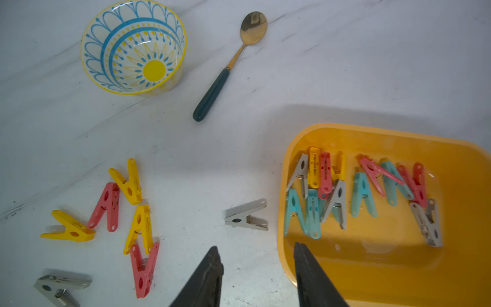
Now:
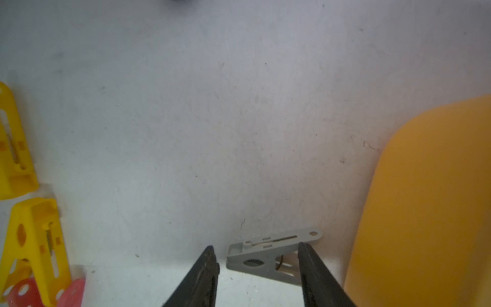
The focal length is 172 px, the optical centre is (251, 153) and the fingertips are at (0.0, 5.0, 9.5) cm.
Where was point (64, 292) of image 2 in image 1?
[152, 247]
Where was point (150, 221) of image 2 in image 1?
[189, 210]
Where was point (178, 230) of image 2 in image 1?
[202, 212]
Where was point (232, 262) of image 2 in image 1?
[227, 221]
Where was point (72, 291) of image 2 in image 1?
[155, 247]
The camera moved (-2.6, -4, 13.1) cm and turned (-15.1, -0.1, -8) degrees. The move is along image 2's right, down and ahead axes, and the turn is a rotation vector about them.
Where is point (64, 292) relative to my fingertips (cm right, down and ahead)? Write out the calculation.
In image 1: (152, 247)
Lens distortion: small
With the camera's turn undone = (152, 247) rotated by (15.1, 0.1, 8) degrees = (153, 182)
Shift in y = 182 - 292 = -110 px
Pixels from centre = 182 - 153 = 29 px
Depth = (focal length * move down - pixels from centre * move ahead) / shift = (172 * (-4) - 29 * 13.1) / (-110) = (-688 - 379.9) / (-110) = -1067.9 / (-110) = 9.7 cm
Right of the camera ~ -10.7 cm
Down from the camera ~ 7.3 cm
Offset = (right, down, depth) - fingertips = (-10.7, 7.3, 9.7) - (0.0, 5.0, 9.5) = (-10.7, 2.3, 0.2) cm
Between the fingers? no
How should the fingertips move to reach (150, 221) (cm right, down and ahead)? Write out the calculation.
In image 1: (189, 210)
Lens distortion: small
With the camera's turn undone = (189, 210) rotated by (15.1, 0.1, 8) degrees = (188, 154)
Shift in y = 154 - 221 = -67 px
Pixels from centre = 154 - 153 = 1 px
Depth = (focal length * move down - pixels from centre * move ahead) / shift = (172 * (-4) - 1 * 13.1) / (-67) = (-688 - 13.1) / (-67) = -701.1 / (-67) = 10.5 cm
Right of the camera ~ -6.2 cm
Down from the camera ~ 3.9 cm
Offset = (right, down, depth) - fingertips = (-6.2, 3.9, 10.5) - (0.0, 5.0, 9.5) = (-6.2, -1.1, 1.0) cm
Between the fingers? no
